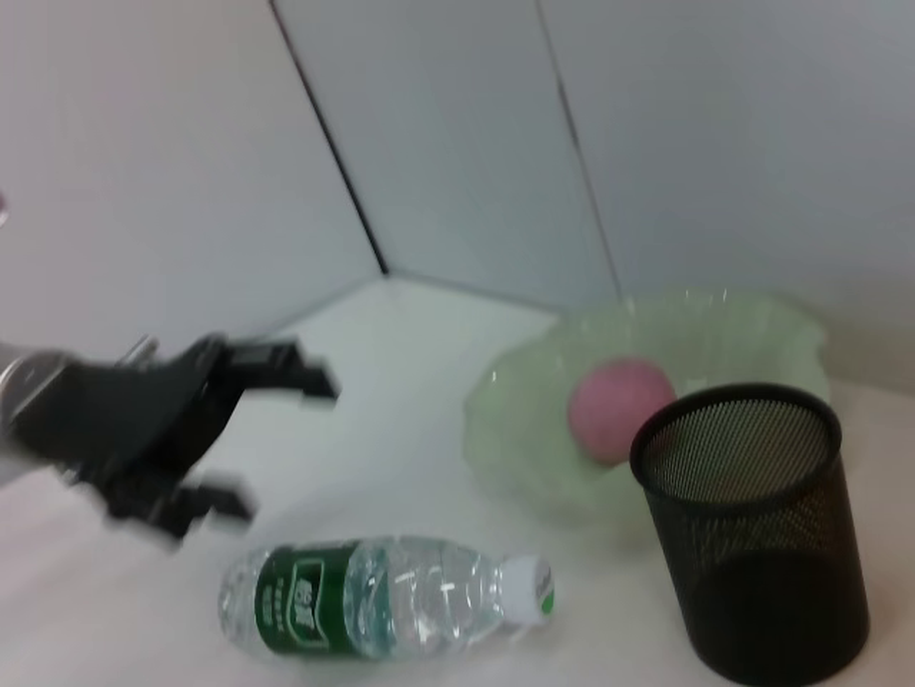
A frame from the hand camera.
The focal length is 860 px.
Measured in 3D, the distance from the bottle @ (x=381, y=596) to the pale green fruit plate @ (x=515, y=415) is 17.8 centimeters.
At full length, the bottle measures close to 18.3 centimeters.
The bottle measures 6.0 centimeters across.
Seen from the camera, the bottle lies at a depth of 43.2 centimeters.
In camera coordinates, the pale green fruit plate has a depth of 57.3 centimeters.
